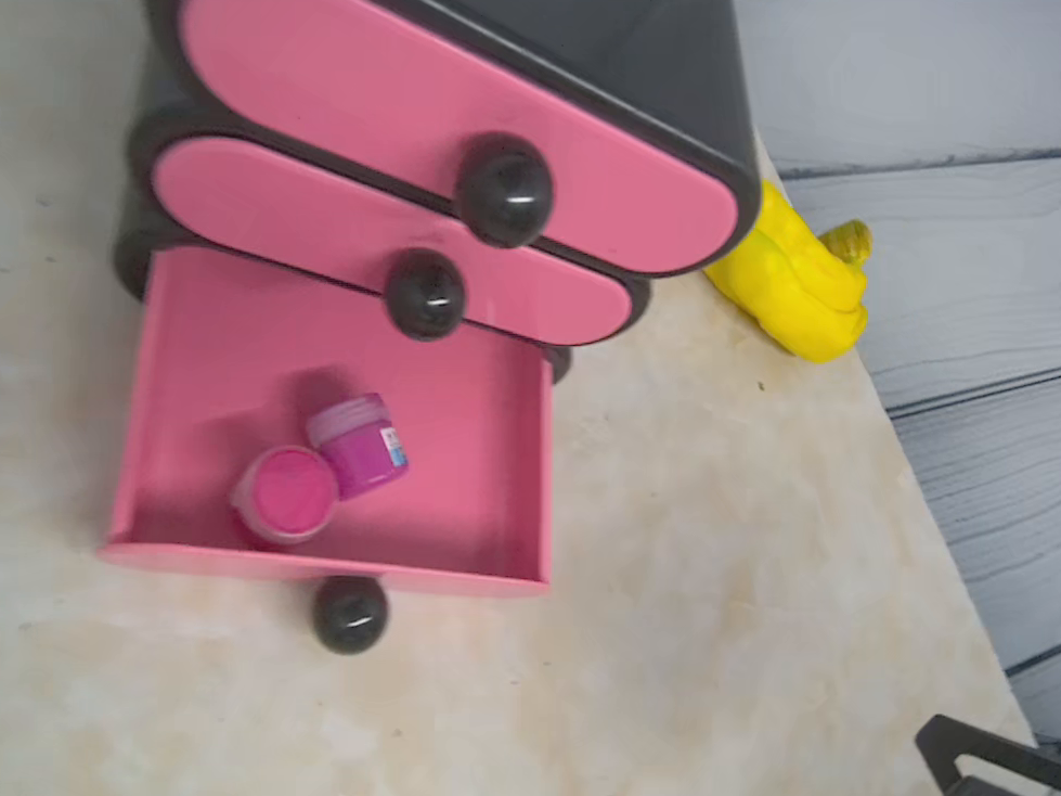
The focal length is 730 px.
To grasp the round black knob located at [507, 185], the gripper must open about 1.1 inches.
The depth of the magenta paint can located at [356, 439] is 11.4 inches.
